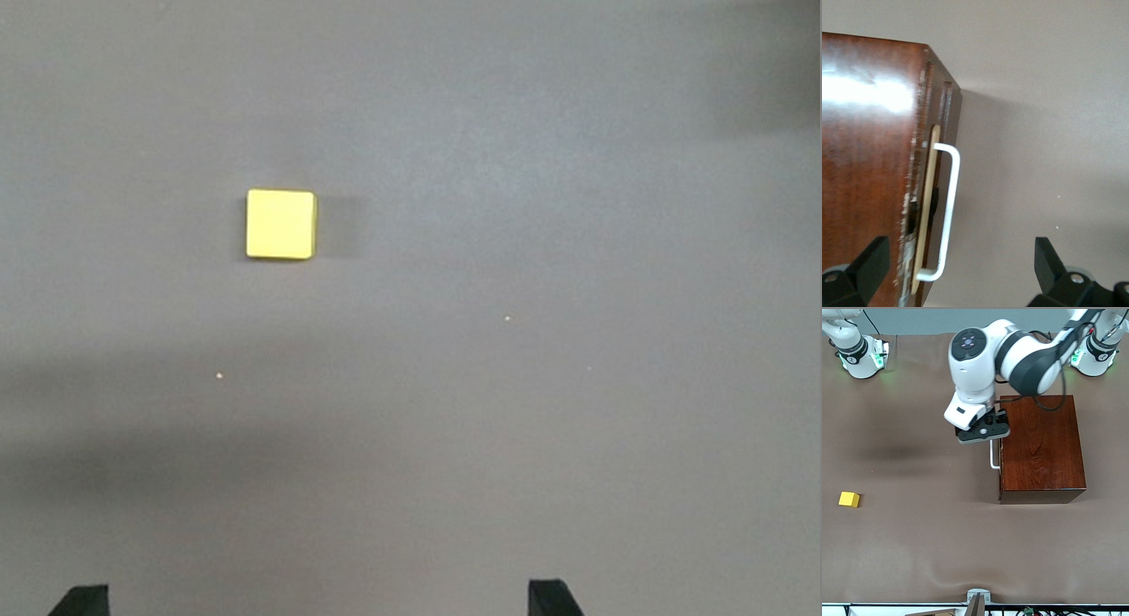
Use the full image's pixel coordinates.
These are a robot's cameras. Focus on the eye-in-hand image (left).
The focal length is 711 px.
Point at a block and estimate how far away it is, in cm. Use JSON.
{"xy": [280, 224], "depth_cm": 52.8}
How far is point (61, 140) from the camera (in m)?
0.578
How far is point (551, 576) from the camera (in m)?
0.622
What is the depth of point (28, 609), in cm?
63.2
